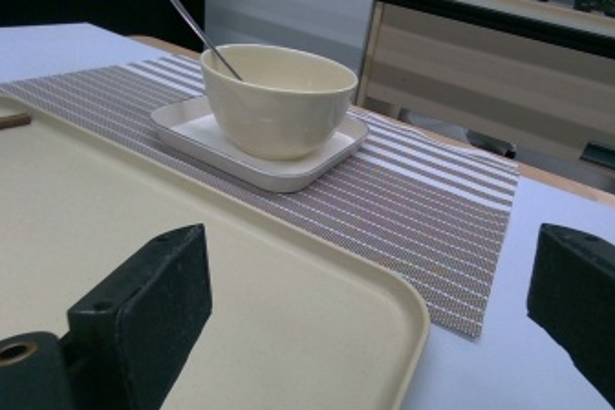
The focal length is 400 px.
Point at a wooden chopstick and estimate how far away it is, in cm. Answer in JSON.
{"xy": [11, 121], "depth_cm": 29.1}
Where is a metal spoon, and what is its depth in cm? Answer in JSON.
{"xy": [193, 24], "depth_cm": 30.5}
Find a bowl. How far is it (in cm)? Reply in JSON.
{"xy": [279, 108], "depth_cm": 26.9}
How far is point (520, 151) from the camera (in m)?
1.380
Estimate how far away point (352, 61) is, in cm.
144.5
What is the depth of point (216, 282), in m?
0.202
